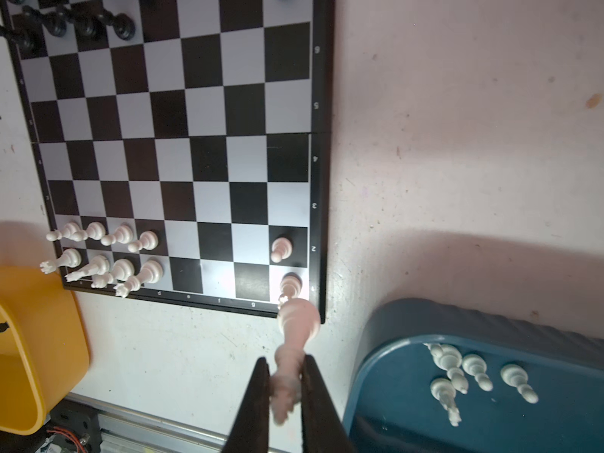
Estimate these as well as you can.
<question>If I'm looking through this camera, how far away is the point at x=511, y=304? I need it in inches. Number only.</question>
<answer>8.0</answer>
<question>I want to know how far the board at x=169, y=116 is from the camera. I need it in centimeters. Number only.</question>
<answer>19.3</answer>
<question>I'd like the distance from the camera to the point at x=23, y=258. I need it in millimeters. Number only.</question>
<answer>277</answer>
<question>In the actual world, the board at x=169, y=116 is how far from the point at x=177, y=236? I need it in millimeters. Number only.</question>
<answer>92</answer>
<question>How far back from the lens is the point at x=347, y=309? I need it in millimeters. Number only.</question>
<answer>224</answer>
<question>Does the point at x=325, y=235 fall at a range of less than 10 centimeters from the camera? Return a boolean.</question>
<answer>False</answer>
